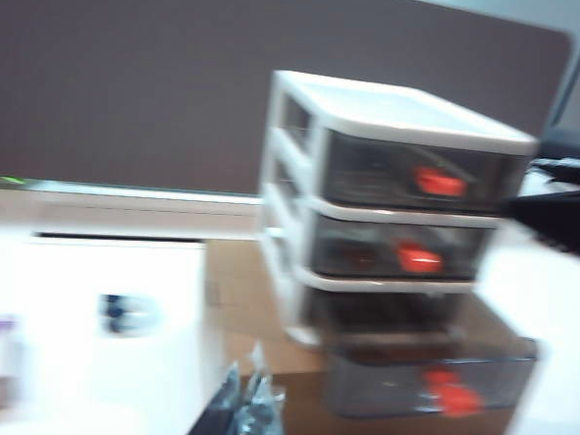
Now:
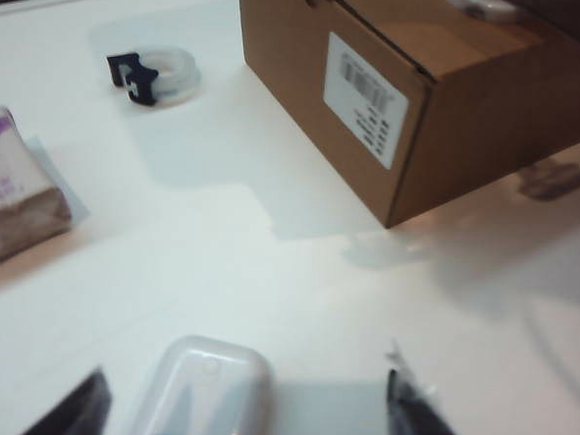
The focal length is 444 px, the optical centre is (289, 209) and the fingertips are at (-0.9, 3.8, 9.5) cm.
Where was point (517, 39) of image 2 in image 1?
[299, 365]
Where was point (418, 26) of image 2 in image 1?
[249, 338]
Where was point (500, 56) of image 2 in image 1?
[280, 373]
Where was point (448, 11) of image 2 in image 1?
[278, 332]
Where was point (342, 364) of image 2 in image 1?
out of view
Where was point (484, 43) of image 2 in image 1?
[278, 361]
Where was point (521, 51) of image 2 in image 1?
[297, 373]
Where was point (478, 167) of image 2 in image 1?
out of view
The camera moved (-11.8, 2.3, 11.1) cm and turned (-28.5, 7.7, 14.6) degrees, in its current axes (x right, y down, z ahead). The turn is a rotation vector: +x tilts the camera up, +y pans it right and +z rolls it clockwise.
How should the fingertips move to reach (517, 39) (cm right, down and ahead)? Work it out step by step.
In image 1: (299, 365)
Lens distortion: small
With the camera's turn undone = (299, 365) rotated by (28.5, -7.7, -14.6) degrees = (249, 140)
Parallax in x = 249 - 517 = -268 px
Pixels from centre = 249 - 289 = -40 px
Depth = (focal length * move right - pixels from centre * move ahead) / parallax = (444 * (-11.8) - (-40) * 11.1) / (-268) = (-5239.2 - (-444)) / (-268) = -4795.2 / (-268) = 17.9 cm
Right of the camera = (x - centre x) * depth / focal length = (517 - 289) * 17.9 / 444 = 9.2 cm
Down from the camera = (y - centre y) * depth / focal length = (39 - 209) * 17.9 / 444 = -6.9 cm
From the fingertips = (right, down, depth) - fingertips = (9.2, -6.9, 17.9) - (-0.9, 3.8, 9.5) = (10.1, -10.7, 8.4) cm
Would the fingertips close on that exact spot? no
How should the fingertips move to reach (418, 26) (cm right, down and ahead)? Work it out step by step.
In image 1: (249, 338)
Lens distortion: small
With the camera's turn undone = (249, 338) rotated by (28.5, -7.7, -14.6) degrees = (194, 128)
Parallax in x = 194 - 418 = -224 px
Pixels from centre = 194 - 289 = -95 px
Depth = (focal length * move right - pixels from centre * move ahead) / parallax = (444 * (-11.8) - (-95) * 11.1) / (-224) = (-5239.2 - (-1054.5)) / (-224) = -4184.7 / (-224) = 18.7 cm
Right of the camera = (x - centre x) * depth / focal length = (418 - 289) * 18.7 / 444 = 5.4 cm
Down from the camera = (y - centre y) * depth / focal length = (26 - 209) * 18.7 / 444 = -7.7 cm
From the fingertips = (right, down, depth) - fingertips = (5.4, -7.7, 18.7) - (-0.9, 3.8, 9.5) = (6.3, -11.5, 9.2) cm
Would the fingertips close on that exact spot? no
